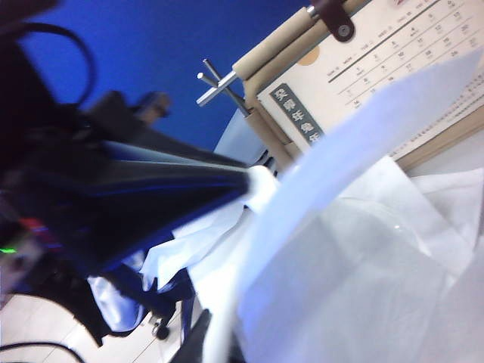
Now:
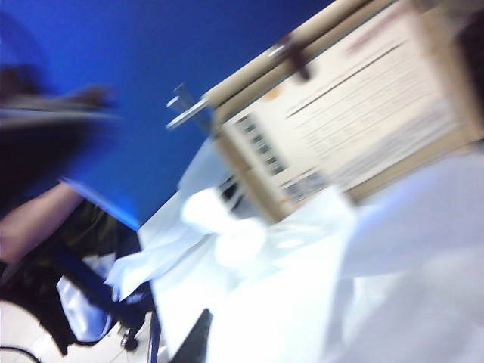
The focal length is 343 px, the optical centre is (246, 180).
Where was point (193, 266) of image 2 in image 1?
[231, 251]
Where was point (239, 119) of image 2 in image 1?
[274, 88]
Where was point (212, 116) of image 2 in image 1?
[244, 87]
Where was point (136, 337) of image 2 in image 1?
[167, 326]
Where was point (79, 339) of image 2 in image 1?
[113, 329]
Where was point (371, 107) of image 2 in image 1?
[427, 61]
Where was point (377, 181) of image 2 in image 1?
[433, 145]
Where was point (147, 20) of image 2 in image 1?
out of view
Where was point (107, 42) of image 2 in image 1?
[123, 20]
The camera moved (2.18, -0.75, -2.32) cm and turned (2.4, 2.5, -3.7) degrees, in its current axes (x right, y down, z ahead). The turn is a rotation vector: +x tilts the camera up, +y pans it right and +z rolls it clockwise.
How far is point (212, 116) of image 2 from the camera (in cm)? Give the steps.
Same point in image 1: (244, 87)
Lens distortion: small
Corrected for the turn = (244, 87) rotated by (-2.4, -2.5, 3.7) degrees = (235, 102)
Shift in x = 235 − 212 = 23 px
Pixels from centre = 235 − 246 = -11 px
Depth = (focal length × move right − pixels from centre × move ahead) / shift = (343 × 2.18 − (-11) × (-2.32)) / 23 = (747.74 − 25.52) / 23 = 722.22 / 23 = 31.4 cm
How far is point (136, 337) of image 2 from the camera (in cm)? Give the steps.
Same point in image 1: (167, 326)
Lens distortion: small
Corrected for the turn = (167, 326) rotated by (-2.4, -2.5, 3.7) degrees = (139, 339)
Shift in x = 139 − 136 = 3 px, too small to triangulate
Estimated depth ≈ 146.7 cm
